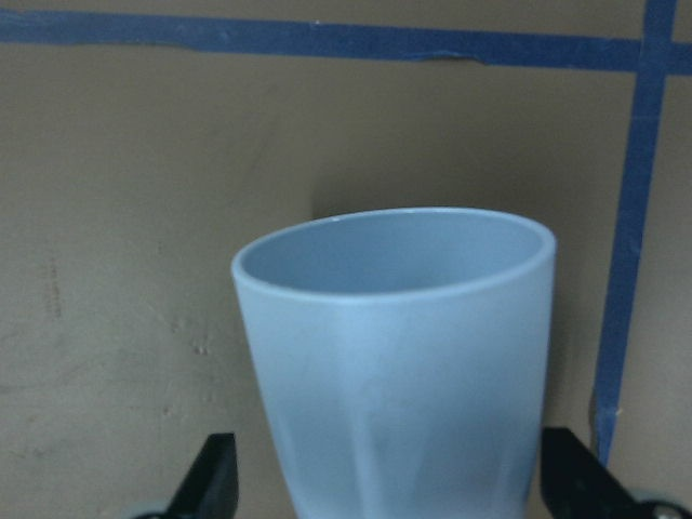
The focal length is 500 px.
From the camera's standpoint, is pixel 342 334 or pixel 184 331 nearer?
pixel 342 334

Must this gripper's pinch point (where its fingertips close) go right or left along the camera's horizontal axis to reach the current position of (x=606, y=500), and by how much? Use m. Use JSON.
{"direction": "right", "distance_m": 0.045}

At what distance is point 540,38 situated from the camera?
0.16 metres

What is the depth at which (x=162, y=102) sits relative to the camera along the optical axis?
0.16 m

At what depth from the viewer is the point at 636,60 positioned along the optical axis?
0.16 metres

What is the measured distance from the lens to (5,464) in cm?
17.7

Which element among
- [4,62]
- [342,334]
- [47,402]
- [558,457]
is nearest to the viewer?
[342,334]

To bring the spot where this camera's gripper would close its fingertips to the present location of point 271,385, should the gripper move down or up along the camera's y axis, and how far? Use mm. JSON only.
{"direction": "up", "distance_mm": 28}

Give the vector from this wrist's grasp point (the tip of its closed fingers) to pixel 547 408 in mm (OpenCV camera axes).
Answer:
(60, -5, 20)

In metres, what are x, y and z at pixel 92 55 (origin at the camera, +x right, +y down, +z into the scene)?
(-0.078, -0.063, 0.153)

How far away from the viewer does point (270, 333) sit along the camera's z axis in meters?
0.11

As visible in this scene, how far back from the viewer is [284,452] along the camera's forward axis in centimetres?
13.4

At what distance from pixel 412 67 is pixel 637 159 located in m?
0.08

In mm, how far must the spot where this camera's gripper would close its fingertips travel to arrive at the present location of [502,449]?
44

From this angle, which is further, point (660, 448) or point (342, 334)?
point (660, 448)

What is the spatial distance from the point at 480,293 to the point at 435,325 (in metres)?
0.01

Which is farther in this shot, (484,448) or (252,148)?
(252,148)

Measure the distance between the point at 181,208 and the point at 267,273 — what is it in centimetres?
3.9

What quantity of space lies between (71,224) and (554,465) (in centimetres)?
16.3

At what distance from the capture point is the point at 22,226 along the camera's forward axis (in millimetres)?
162

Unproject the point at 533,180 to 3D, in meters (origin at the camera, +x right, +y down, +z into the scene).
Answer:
(0.061, -0.027, 0.165)

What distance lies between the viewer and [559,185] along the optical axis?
0.17 metres

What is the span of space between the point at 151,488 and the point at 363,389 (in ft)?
0.39

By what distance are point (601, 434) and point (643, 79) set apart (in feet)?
0.41

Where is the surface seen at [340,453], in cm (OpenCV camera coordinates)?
(-0.2, 4.4, 11.6)

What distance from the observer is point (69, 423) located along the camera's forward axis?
17.5cm

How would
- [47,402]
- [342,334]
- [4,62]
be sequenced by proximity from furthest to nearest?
[47,402] → [4,62] → [342,334]
